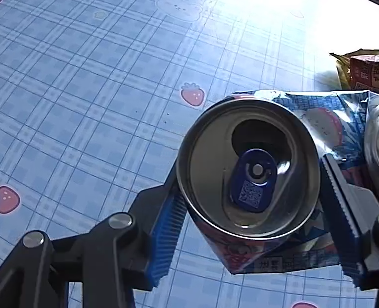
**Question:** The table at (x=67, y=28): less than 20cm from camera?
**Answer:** Nope

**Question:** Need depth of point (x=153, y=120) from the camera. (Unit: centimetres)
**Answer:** ~28.4cm

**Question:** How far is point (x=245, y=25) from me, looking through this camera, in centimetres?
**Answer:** ~37.9cm

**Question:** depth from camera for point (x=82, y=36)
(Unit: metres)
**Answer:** ~0.322m

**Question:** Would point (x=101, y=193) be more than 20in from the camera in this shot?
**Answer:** Nope

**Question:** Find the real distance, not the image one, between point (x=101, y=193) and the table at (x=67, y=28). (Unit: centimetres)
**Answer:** ~20.6cm

